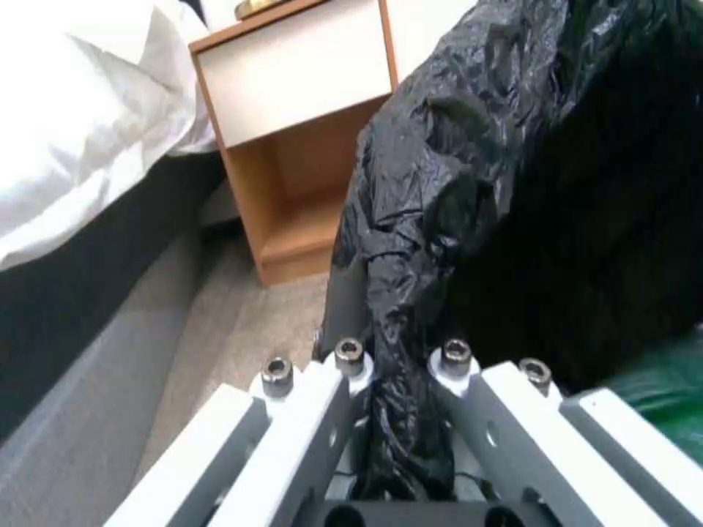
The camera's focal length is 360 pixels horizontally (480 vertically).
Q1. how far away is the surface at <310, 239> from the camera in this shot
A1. 83.5 centimeters or so.

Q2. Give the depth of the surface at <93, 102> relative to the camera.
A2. 45.9 centimeters.

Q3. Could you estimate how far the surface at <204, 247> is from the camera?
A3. Close to 115.5 centimeters.

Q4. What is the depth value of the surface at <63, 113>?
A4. 41.8 centimeters, roughly.

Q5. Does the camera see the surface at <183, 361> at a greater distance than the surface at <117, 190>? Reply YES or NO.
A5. YES

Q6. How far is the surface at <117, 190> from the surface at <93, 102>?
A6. It comes to 8.9 centimeters.

